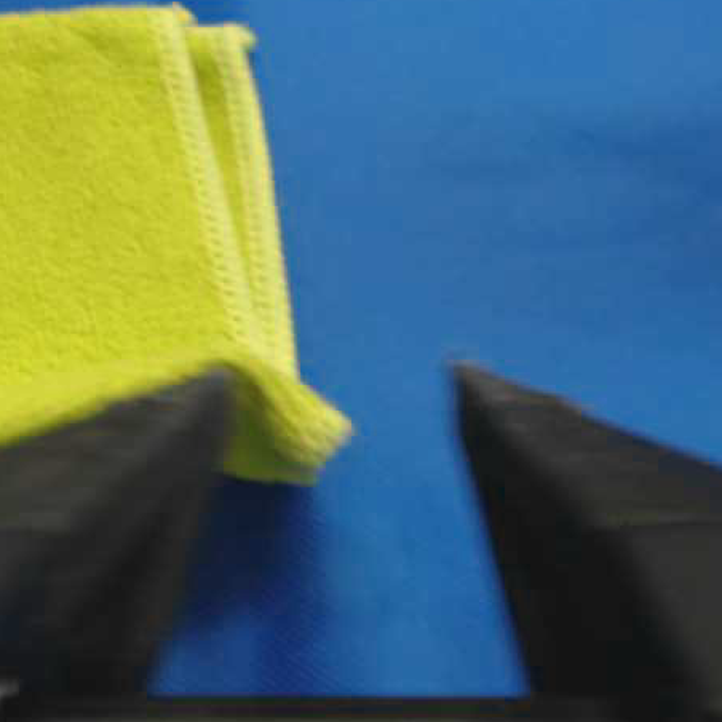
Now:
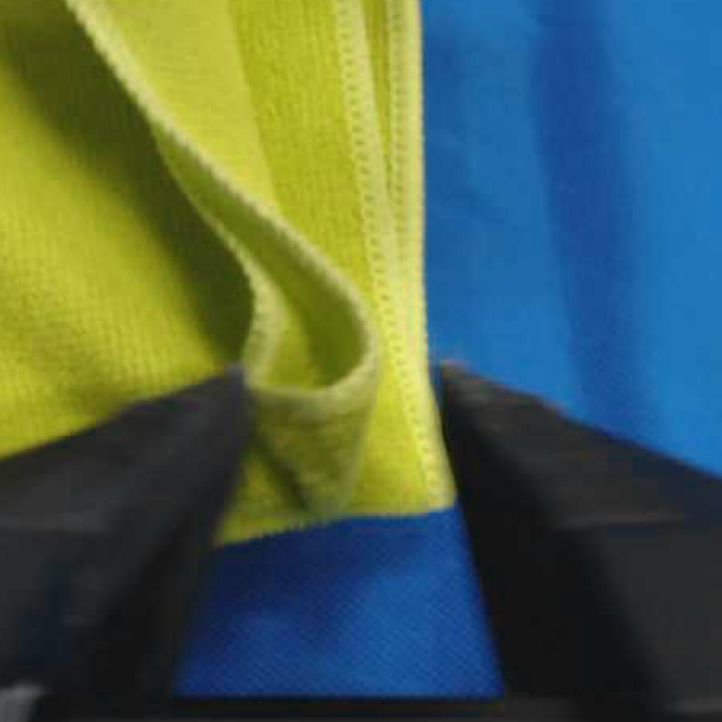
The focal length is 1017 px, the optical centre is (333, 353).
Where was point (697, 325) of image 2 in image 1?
[363, 506]
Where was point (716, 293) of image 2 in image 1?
[381, 472]
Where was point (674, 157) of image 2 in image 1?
[338, 338]
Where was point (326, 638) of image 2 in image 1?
out of view
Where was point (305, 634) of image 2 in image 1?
out of view
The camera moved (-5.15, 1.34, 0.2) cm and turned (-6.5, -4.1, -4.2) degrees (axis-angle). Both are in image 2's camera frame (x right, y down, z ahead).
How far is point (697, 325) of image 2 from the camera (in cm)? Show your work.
In image 1: (363, 506)
Lens distortion: small
Without the rotation = (363, 506) rotated by (6.5, 4.1, 4.2) degrees = (428, 394)
Shift in x = 428 - 697 = -269 px
Pixels from centre = 428 - 333 = 95 px
Depth = (focal length * move right - pixels from centre * move ahead) / shift = (1017 * (-5.15) - 95 * 0.2) / (-269) = (-5237.55 - 19) / (-269) = -5256.55 / (-269) = 19.5 cm
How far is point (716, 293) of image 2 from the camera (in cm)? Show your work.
In image 1: (381, 472)
Lens distortion: small
Without the rotation = (381, 472) rotated by (6.5, 4.1, 4.2) degrees = (449, 362)
Shift in x = 449 - 716 = -267 px
Pixels from centre = 449 - 333 = 116 px
Depth = (focal length * move right - pixels from centre * move ahead) / shift = (1017 * (-5.15) - 116 * 0.2) / (-267) = (-5237.55 - 23.2) / (-267) = -5260.75 / (-267) = 19.7 cm
